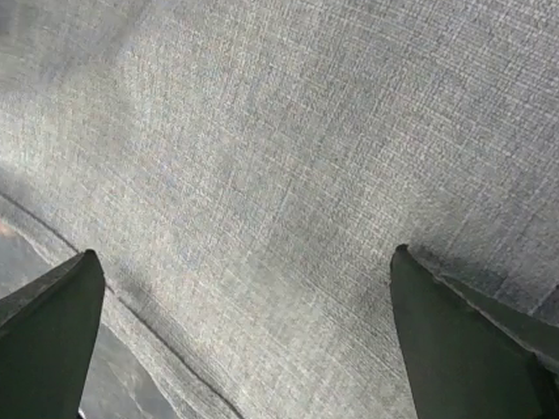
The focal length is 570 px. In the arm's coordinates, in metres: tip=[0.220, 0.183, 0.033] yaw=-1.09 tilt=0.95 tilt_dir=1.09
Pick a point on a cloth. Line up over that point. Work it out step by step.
Cloth: at (310, 73)
Going straight down, the gripper lands at: (303, 244)
Gap right in the image ≈ 0.002 m
Gap up in the image ≈ 0.050 m
Image right, in the arm's axes = (cos(yaw), sin(yaw)) = (cos(-1.09), sin(-1.09)) = (0.462, -0.887)
Image up, in the arm's axes = (-sin(yaw), cos(yaw)) = (0.887, 0.462)
Move = gap right × image right + gap up × image up = 0.002 × (0.462, -0.887) + 0.050 × (0.887, 0.462) = (0.045, 0.021) m
Target = tip + move = (0.220, 0.183) + (0.045, 0.021) = (0.265, 0.204) m
Length of the move = √(0.045² + 0.021²) = 0.050 m
Lined up to begin with (within 0.02 m)? 0.050 ≥ 0.02, so no
